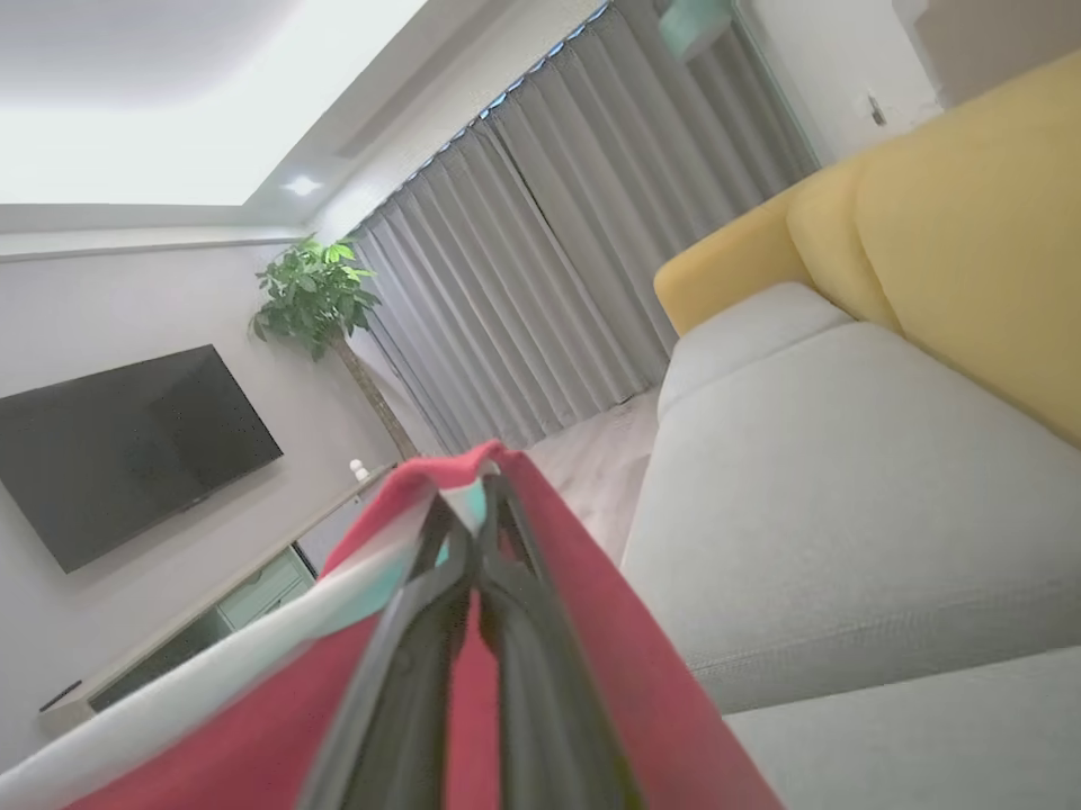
> teleop here, will the dark TV seen at (112, 448) fit between the pads at 1 m open? (Y/N)
Y.
> Which is nearer in depth, the dark TV seen at (112, 448) or the yellow cushion seen at (1023, 215)?
yellow cushion
> How far apart, point to point, are the dark TV seen at (112, 448) and the yellow cushion seen at (1023, 215) in m? Round it. Number only.
2.8
> Length of the dark TV seen at (112, 448) (longest side) in m? Round it. Number only.
1.2
